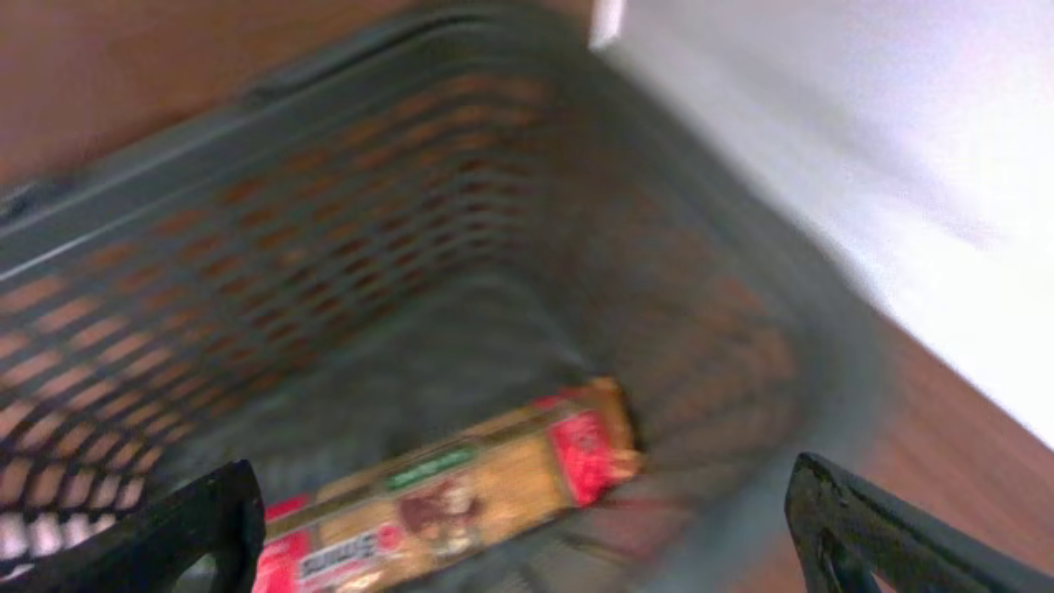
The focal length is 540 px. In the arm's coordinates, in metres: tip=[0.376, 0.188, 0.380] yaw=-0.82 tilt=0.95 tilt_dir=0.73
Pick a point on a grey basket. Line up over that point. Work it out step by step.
Grey basket: pixel (269, 335)
Spot straight below the gripper: (512, 564)
Offset right in the picture ~ -0.194 m
Offset up in the picture ~ 0.156 m
Picture right, in the arm's axes = (cos(yaw), sin(yaw)) = (cos(-0.82), sin(-0.82)) = (0.682, -0.731)
Picture up, in the arm's axes = (-sin(yaw), cos(yaw)) = (0.731, 0.682)
Move = offset right * picture right + offset up * picture up = -0.194 * (0.682, -0.731) + 0.156 * (0.731, 0.682) = (-0.018, 0.248) m
New position = tip + move = (0.376, 0.188) + (-0.018, 0.248) = (0.358, 0.436) m
Distance to move = sqrt((-0.018)**2 + 0.248**2) = 0.249 m
Lined up to begin with (within 0.02 m)? 0.249 >= 0.02, so no
